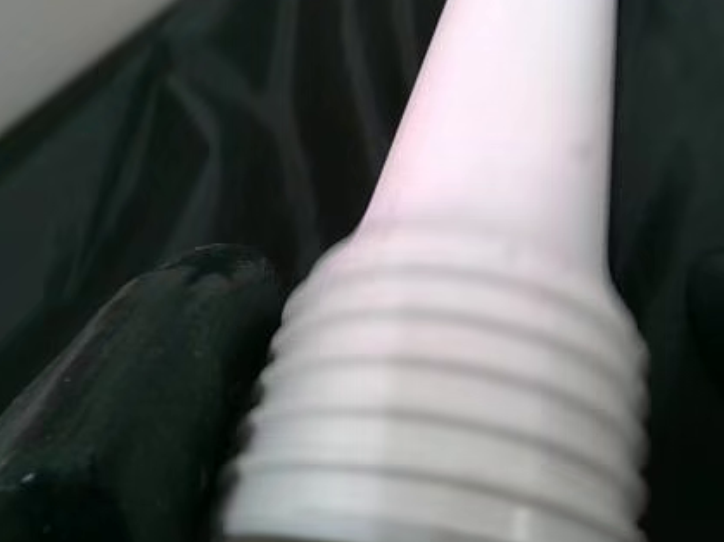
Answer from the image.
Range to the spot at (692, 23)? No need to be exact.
That's 6 inches.

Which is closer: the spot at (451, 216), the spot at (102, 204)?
That's the spot at (451, 216).

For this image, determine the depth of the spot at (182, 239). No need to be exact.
Depth: 6 inches.

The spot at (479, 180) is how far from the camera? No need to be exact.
3 inches or so.

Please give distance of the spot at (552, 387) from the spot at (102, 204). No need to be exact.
About 5 inches.

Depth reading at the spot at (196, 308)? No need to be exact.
Somewhere near 3 inches.

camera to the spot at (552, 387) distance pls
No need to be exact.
Maybe 3 inches.

